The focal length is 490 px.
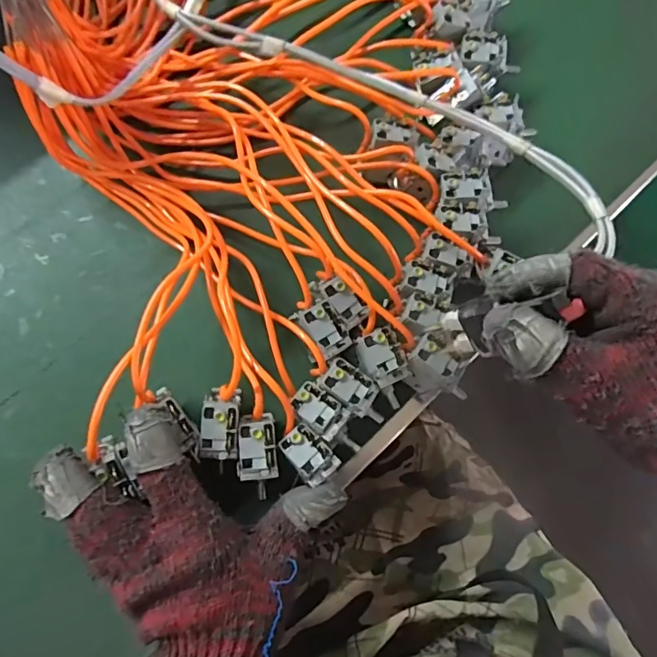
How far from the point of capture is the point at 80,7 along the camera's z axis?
43.5cm

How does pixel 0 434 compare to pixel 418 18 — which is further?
pixel 418 18

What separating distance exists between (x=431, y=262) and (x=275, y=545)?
212mm

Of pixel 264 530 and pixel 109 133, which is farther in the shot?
pixel 109 133

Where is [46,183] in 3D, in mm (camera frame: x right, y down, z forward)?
(-233, -120, 404)

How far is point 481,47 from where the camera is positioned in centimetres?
39.5

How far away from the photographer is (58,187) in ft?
1.32

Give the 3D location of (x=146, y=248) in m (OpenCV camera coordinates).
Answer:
(-0.147, -0.065, 0.396)

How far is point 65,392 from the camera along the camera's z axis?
0.37 meters

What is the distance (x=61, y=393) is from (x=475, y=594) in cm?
35.9

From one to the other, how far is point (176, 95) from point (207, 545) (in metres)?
0.33

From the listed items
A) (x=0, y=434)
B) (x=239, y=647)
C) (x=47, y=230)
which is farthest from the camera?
(x=47, y=230)

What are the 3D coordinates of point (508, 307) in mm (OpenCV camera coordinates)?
(98, -11, 267)

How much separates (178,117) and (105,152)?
0.07 m

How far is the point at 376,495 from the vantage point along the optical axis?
44.6cm

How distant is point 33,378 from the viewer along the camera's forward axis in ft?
1.19

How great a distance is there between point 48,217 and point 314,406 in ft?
0.88

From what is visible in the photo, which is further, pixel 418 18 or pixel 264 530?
pixel 418 18

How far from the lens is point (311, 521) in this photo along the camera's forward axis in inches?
12.16

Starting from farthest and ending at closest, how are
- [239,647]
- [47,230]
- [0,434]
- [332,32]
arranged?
[332,32]
[47,230]
[0,434]
[239,647]

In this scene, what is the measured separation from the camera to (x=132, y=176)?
39.1cm

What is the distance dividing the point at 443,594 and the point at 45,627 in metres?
0.37

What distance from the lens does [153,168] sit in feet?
1.29
